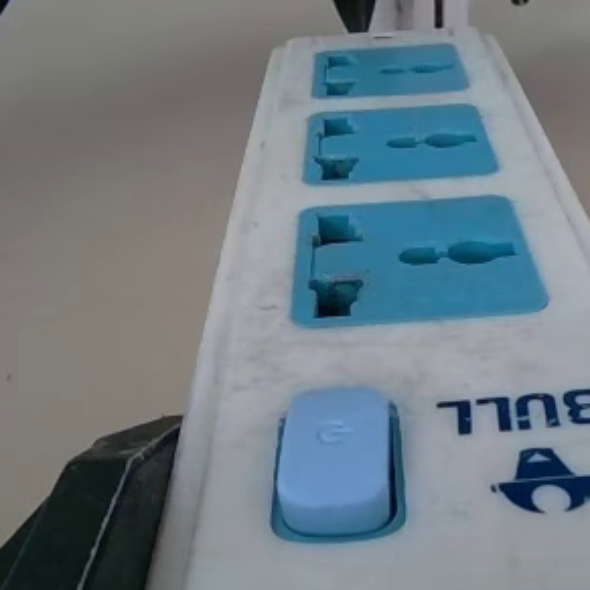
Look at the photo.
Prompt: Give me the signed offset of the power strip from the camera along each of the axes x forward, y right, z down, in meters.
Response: [0.070, 0.008, 0.015]

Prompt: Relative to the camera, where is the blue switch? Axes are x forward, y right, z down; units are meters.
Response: [0.075, -0.003, 0.007]

